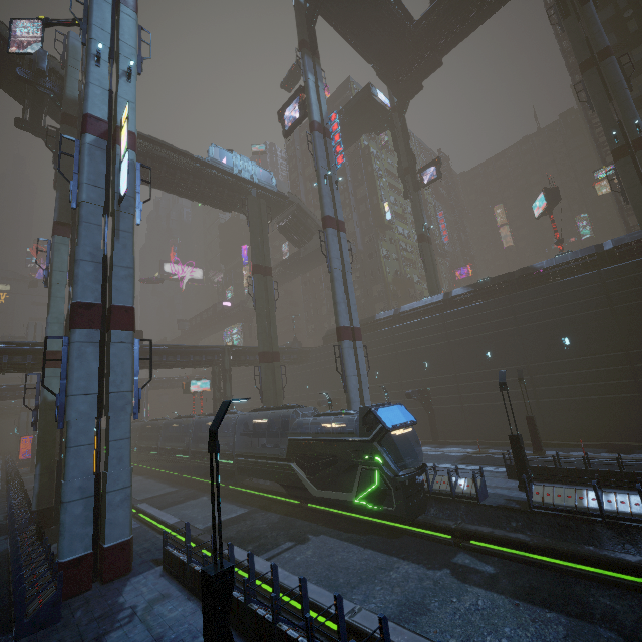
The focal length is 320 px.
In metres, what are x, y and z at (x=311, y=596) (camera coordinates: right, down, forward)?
(-0.29, 8.37, 9.76)

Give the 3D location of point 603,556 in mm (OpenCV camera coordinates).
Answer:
(8769, 7305, 9969)

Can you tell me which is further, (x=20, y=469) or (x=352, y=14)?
(x=20, y=469)

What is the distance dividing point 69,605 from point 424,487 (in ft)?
48.6

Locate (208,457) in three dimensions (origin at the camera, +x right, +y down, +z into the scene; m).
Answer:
(-9.39, 11.40, 26.72)

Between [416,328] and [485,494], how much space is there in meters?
20.2

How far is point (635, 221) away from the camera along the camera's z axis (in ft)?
164

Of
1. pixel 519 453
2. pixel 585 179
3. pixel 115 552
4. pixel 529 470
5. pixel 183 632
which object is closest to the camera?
pixel 183 632

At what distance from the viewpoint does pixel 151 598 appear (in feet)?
32.9

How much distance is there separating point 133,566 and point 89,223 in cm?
1392

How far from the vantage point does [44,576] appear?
10.2 meters

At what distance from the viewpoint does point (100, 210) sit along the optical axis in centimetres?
1407

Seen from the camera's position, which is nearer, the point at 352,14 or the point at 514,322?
the point at 514,322

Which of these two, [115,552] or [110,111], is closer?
[115,552]

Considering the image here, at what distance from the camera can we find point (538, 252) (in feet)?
249

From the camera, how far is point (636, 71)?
29.8m

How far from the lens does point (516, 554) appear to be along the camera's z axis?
11.6m

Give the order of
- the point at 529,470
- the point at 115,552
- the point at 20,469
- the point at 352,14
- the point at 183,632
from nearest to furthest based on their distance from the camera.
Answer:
the point at 183,632 < the point at 115,552 < the point at 529,470 < the point at 352,14 < the point at 20,469

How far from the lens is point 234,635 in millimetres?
7973

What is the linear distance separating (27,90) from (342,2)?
94.8 ft

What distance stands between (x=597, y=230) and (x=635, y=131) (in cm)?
5455

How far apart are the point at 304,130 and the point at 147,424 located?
6307 centimetres

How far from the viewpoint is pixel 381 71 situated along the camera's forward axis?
37469mm
